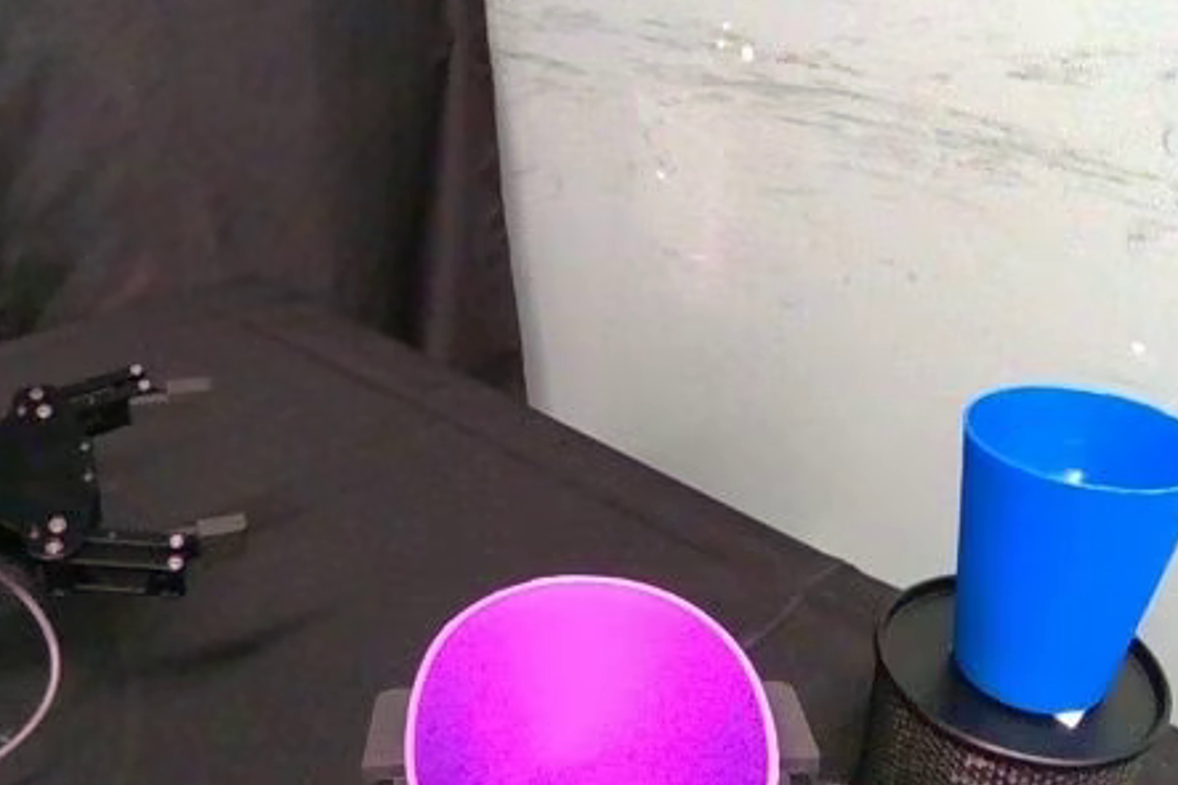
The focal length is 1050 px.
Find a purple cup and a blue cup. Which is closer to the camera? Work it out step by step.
Purple cup: pixel (591, 735), depth ≈ 17.2 cm
Blue cup: pixel (1099, 514), depth ≈ 26.5 cm
Comparison: 17.2 < 26.5
Answer: purple cup
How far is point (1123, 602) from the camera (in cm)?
28.0
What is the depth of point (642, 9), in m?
0.872
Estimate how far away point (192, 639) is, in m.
0.487
